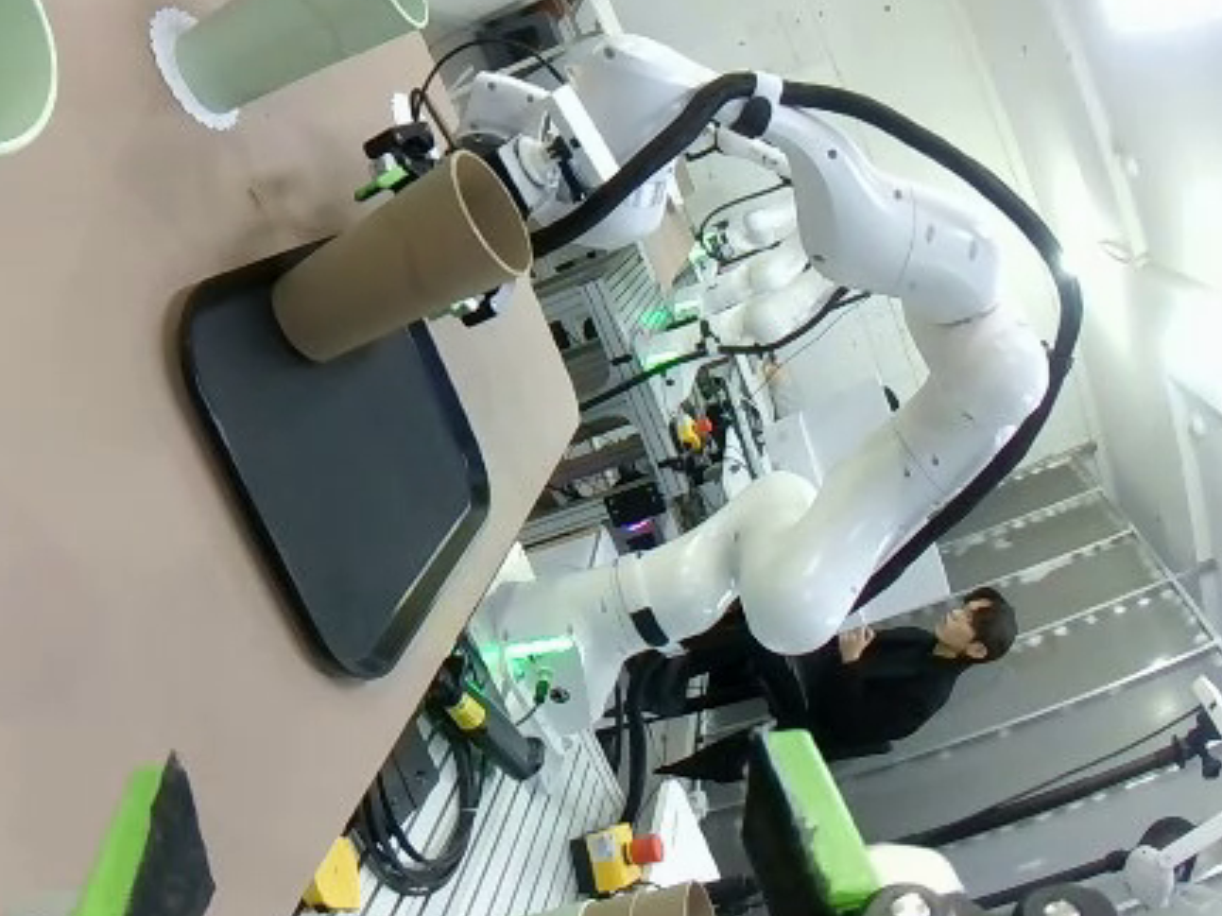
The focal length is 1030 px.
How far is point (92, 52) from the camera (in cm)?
55.1
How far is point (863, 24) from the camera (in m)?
4.36
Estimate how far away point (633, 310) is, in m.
2.81
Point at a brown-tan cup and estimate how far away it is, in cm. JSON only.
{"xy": [449, 239], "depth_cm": 60.0}
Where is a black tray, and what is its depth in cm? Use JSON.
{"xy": [355, 463], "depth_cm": 69.3}
